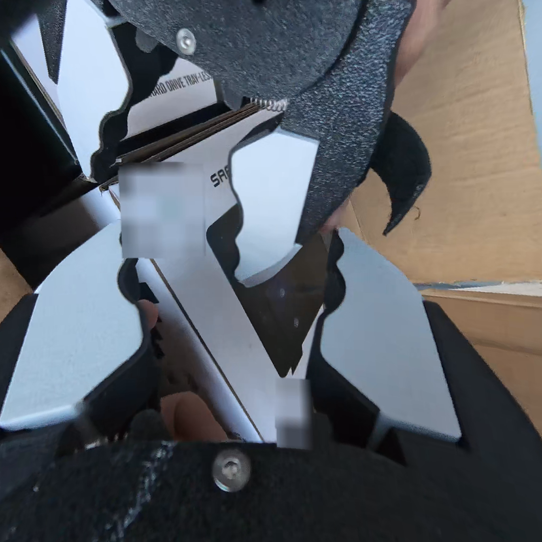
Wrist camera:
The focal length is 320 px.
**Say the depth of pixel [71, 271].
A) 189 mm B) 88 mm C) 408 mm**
B

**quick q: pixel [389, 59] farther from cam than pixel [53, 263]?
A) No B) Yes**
A

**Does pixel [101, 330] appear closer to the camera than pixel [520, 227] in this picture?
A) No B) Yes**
B

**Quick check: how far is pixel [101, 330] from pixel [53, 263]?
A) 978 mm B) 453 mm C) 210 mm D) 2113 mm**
C

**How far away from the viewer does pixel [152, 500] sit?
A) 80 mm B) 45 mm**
B

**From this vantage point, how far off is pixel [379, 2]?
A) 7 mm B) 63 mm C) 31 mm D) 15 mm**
B

